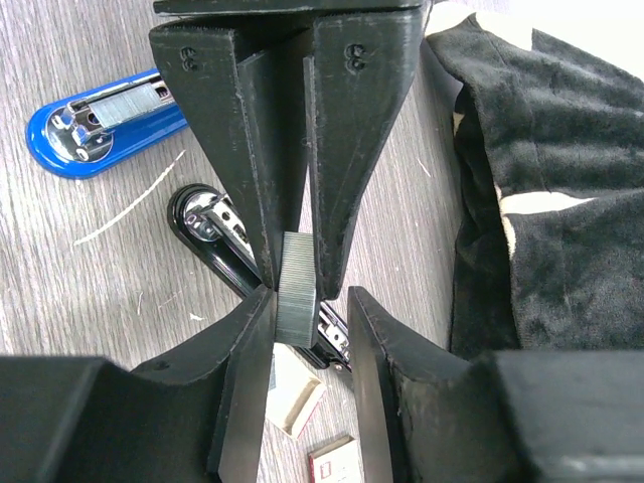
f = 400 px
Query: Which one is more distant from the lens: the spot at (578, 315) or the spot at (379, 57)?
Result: The spot at (578, 315).
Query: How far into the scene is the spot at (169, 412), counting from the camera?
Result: 50 millimetres.
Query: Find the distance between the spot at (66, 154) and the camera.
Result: 186 millimetres.
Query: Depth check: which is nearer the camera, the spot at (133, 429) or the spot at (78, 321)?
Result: The spot at (133, 429).
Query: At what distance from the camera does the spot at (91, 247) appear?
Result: 195 millimetres.
